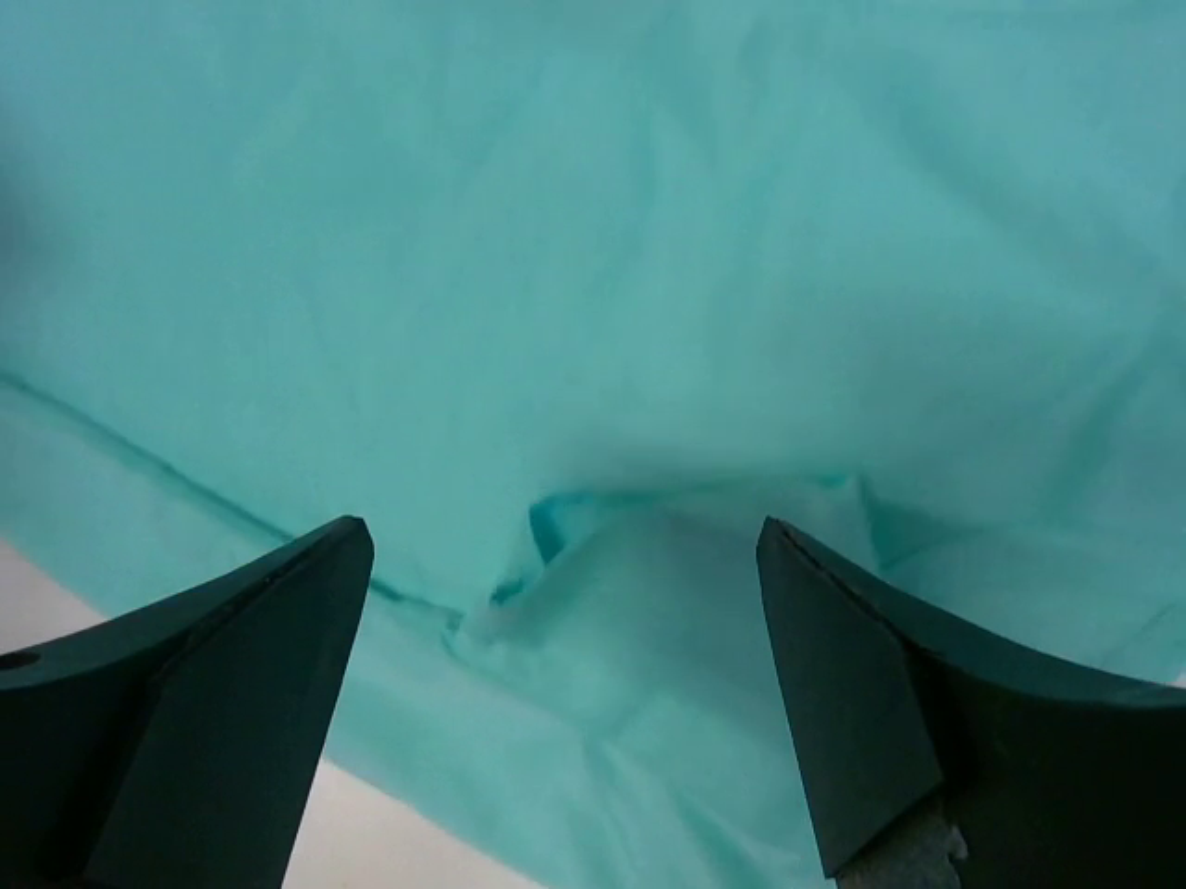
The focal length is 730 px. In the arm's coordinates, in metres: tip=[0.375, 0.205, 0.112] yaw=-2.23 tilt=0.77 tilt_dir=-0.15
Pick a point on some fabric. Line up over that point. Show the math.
Fabric: at (643, 276)
Spot straight below the gripper: (701, 446)
Gap right in the image ≈ -0.020 m
Gap up in the image ≈ 0.054 m
Image right, in the arm's axes = (cos(yaw), sin(yaw)) = (cos(-2.23), sin(-2.23)) = (-0.612, -0.790)
Image up, in the arm's axes = (-sin(yaw), cos(yaw)) = (0.790, -0.612)
Move = gap right × image right + gap up × image up = -0.020 × (-0.612, -0.790) + 0.054 × (0.790, -0.612) = (0.055, -0.017) m
Target = tip + move = (0.375, 0.205) + (0.055, -0.017) = (0.430, 0.188) m
Distance to move = √(0.055² + (-0.017)²) = 0.058 m
Lined up to begin with (within 0.02 m)? 0.058 ≥ 0.02, so no
